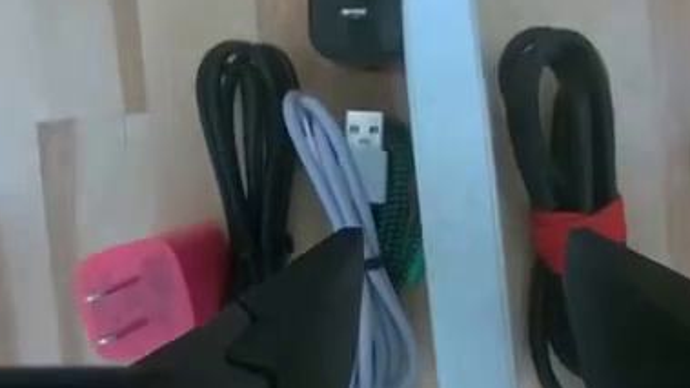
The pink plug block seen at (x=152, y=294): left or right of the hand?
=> Left
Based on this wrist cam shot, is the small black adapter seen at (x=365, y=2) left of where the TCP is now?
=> Yes
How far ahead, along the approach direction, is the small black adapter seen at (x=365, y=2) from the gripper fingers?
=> 7.6cm
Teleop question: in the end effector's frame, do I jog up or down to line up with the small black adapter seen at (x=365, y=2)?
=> Up
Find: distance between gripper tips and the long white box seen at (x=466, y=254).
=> 1.2cm
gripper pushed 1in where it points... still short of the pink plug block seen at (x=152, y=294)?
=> Yes
